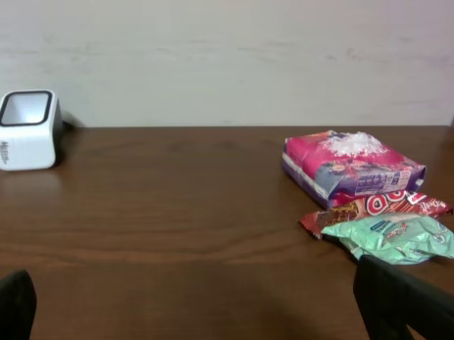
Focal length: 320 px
Under 20 centimeters from my fingertips to the teal snack packet? (Y/N)

N

